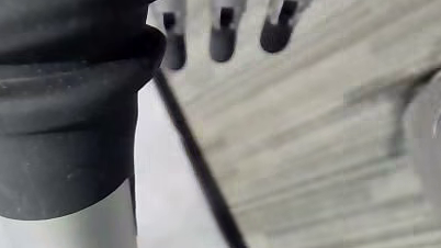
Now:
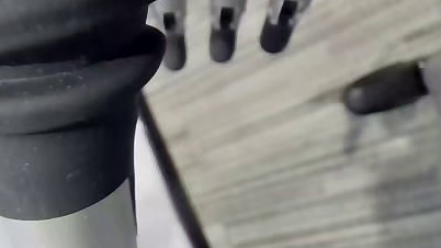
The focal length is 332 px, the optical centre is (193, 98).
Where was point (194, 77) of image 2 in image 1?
[230, 83]
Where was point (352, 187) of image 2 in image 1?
[402, 193]
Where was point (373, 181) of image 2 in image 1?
[424, 187]
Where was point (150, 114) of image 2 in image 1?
[186, 123]
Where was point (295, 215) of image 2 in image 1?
[341, 224]
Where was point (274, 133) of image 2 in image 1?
[314, 138]
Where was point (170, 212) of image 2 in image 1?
[210, 221]
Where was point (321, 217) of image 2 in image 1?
[370, 226]
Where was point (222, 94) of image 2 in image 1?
[257, 101]
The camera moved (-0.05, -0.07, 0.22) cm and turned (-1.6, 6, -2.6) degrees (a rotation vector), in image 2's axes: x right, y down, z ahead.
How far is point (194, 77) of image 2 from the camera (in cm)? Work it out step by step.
Same point in image 1: (230, 83)
Lens distortion: small
Corrected for the turn = (230, 83) rotated by (1.6, -6, 2.6) degrees = (196, 75)
Shift in x = 196 − 194 = 2 px, too small to triangulate
Estimated depth ≈ 69.6 cm
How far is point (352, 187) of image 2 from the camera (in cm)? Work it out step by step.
Same point in image 1: (402, 193)
Lens distortion: small
Corrected for the turn = (402, 193) rotated by (1.6, -6, 2.6) degrees = (351, 186)
Shift in x = 351 − 352 = -1 px, too small to triangulate
Estimated depth ≈ 57.6 cm
